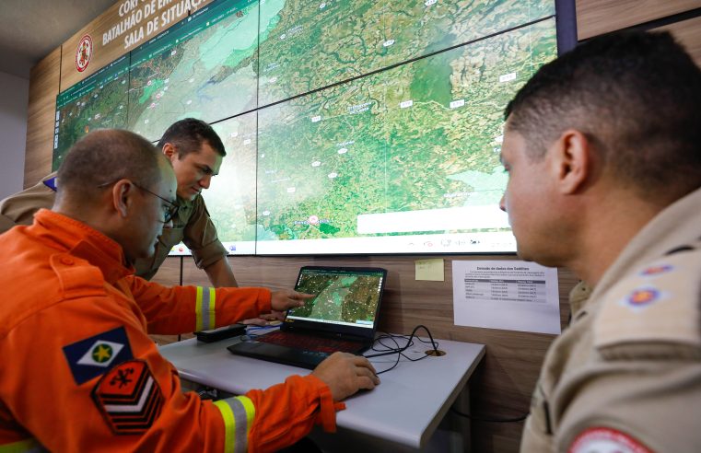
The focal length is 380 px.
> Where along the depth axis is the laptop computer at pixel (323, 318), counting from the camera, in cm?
120.0 cm
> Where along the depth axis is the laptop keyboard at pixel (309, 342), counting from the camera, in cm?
111.1 cm
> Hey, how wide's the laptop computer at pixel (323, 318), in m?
0.299 m
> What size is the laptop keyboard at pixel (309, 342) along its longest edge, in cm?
29.8 cm
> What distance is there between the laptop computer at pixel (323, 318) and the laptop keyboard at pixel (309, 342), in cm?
10.8 cm
